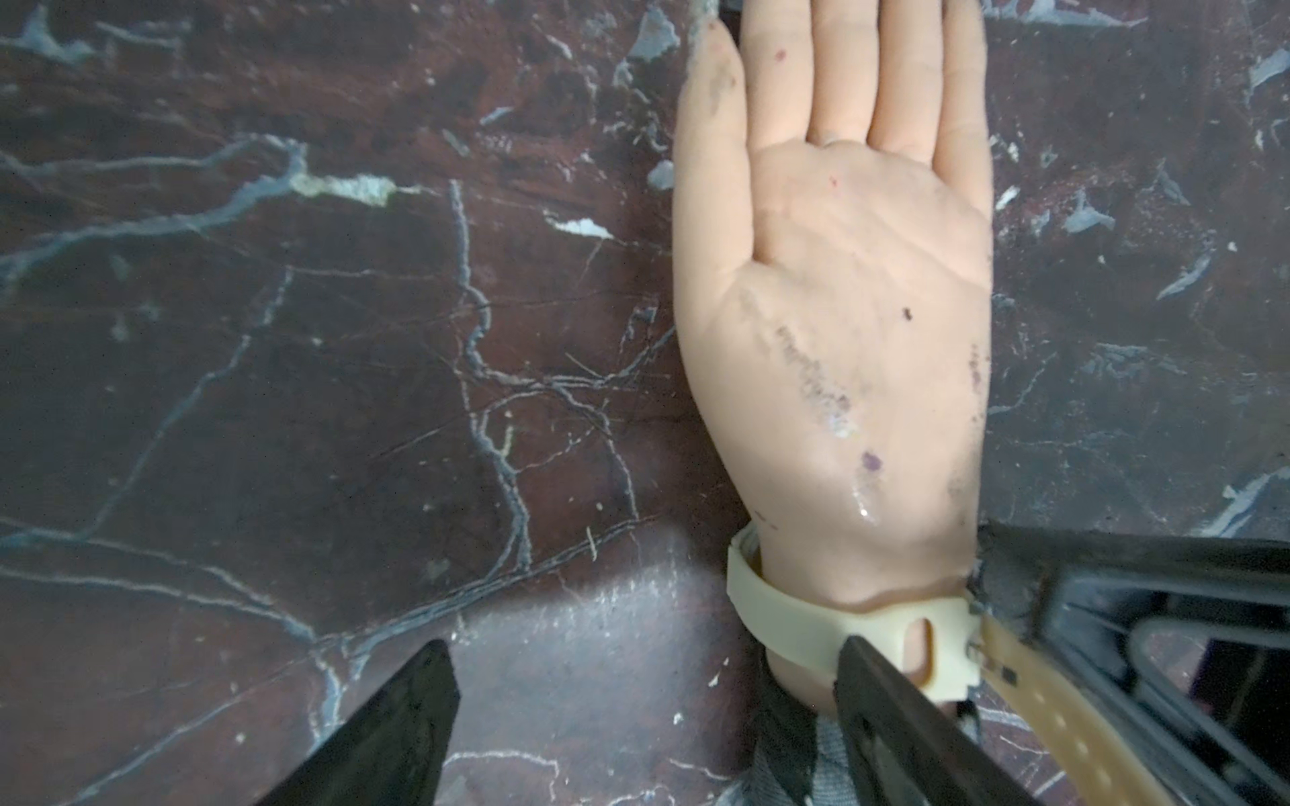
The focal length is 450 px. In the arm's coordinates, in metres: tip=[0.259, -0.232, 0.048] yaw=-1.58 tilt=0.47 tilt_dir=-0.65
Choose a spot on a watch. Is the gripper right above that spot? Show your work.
Watch: pixel (802, 618)
Spot straight below the gripper: (607, 579)
Gap right in the picture ≈ 0.036 m
Gap up in the picture ≈ 0.004 m
Picture right, in the arm's axes = (cos(yaw), sin(yaw)) = (cos(-1.58), sin(-1.58)) = (-0.009, -1.000)
Picture up, in the arm's axes = (-sin(yaw), cos(yaw)) = (1.000, -0.009)
Move = gap right · picture right + gap up · picture up = 0.036 · (-0.009, -1.000) + 0.004 · (1.000, -0.009) = (0.004, -0.036) m
Goal = tip + move = (0.259, -0.232) + (0.004, -0.036) = (0.263, -0.268) m
Length of the move = √(0.004² + (-0.036)²) = 0.036 m
Lined up (within 0.02 m)? 0.036 ≥ 0.02, so no
